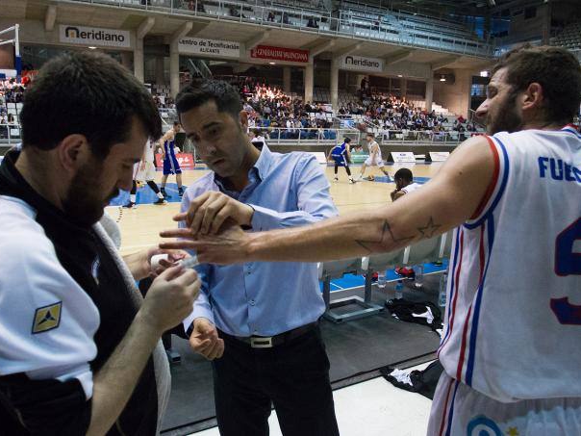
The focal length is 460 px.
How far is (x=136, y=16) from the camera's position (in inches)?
894

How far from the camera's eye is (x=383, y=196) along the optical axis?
1327 centimetres

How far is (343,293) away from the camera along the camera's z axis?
6027 millimetres

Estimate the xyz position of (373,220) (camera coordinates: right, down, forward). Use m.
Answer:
(0.22, 0.01, 1.23)

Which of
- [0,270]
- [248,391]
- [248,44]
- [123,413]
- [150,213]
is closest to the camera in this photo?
[0,270]

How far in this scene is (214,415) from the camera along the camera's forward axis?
10.6 ft

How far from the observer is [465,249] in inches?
55.2

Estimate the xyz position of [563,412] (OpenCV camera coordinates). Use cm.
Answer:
(78, 56, 133)

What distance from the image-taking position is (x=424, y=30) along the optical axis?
115ft

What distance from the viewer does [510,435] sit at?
1325 mm

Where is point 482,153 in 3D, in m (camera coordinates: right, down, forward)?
(0.50, -0.17, 1.21)

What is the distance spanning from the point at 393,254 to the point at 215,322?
135 inches

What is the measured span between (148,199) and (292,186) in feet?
35.1

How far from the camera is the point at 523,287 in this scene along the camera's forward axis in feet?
4.18

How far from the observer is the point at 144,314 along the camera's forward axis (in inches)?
45.3

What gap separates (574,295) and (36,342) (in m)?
1.36

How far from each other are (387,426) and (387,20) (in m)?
34.9

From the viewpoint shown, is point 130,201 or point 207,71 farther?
point 207,71

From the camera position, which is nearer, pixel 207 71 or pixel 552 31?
pixel 207 71

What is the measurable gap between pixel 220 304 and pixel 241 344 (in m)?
0.21

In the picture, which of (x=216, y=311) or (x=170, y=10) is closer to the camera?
(x=216, y=311)

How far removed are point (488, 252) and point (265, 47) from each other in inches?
1119

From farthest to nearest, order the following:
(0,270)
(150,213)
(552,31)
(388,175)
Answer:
1. (552,31)
2. (388,175)
3. (150,213)
4. (0,270)
